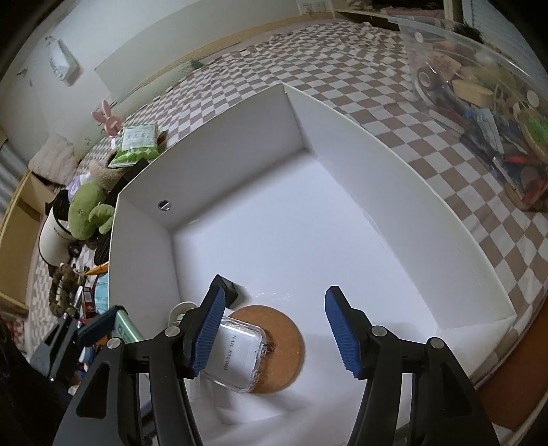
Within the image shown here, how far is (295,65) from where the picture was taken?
48.3 cm

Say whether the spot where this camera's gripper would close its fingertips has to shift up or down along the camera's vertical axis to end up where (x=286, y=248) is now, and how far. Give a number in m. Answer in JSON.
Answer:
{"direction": "up", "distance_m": 0.023}

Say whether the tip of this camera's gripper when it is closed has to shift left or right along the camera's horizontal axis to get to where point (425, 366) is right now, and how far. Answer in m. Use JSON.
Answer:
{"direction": "right", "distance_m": 0.055}

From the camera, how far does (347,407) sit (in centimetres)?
14.4

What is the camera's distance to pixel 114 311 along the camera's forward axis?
0.410 ft

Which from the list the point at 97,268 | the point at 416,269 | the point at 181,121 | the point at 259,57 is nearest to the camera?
the point at 416,269

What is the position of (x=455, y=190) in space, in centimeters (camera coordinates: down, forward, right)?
(-6.2, 20.6, 24.3)

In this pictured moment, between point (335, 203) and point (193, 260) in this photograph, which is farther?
point (193, 260)

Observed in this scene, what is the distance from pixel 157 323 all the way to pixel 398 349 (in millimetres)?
221

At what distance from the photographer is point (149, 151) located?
15.98 inches

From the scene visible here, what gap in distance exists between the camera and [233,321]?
205 mm

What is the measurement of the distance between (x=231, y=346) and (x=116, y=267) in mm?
145

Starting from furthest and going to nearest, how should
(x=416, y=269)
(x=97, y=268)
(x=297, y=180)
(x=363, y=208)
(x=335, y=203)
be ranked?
(x=97, y=268), (x=297, y=180), (x=335, y=203), (x=363, y=208), (x=416, y=269)

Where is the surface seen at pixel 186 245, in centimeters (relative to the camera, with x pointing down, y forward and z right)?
(1.3, 29.2, -13.1)

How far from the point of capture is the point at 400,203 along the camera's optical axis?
0.14 metres

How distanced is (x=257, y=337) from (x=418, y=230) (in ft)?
0.56

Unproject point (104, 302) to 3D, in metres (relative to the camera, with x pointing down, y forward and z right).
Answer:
(0.109, 0.254, -0.284)

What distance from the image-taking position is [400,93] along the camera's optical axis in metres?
0.32

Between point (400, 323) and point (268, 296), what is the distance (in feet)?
0.46

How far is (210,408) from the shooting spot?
6.73 inches

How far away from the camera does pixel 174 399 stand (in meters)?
0.04

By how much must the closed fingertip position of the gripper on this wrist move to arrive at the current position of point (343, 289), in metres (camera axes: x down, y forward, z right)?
(0.016, 0.070, 0.065)

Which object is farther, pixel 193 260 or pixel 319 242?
pixel 193 260

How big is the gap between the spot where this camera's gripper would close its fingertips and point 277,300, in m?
0.09

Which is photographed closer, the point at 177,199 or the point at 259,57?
the point at 177,199

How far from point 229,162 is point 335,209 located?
5.98 inches

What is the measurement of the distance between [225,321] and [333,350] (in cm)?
11.4
